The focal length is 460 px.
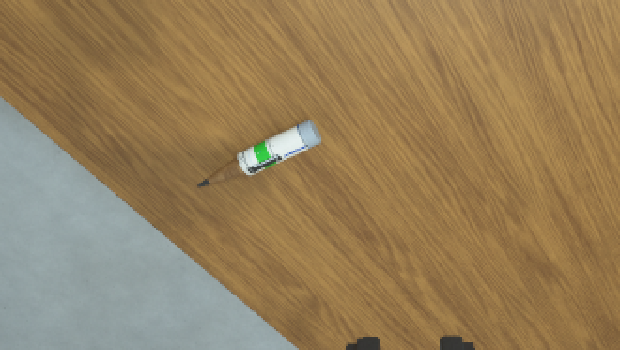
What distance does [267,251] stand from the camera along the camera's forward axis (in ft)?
1.171

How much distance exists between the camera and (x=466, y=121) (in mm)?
298

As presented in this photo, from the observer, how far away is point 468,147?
306 millimetres

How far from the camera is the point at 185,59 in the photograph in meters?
0.295

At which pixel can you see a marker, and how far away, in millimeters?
(267,153), 302 millimeters
